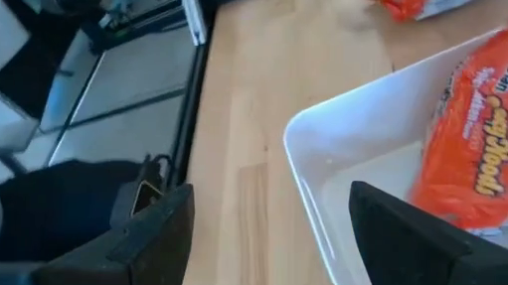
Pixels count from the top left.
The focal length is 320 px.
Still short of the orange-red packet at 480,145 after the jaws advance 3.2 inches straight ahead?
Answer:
no
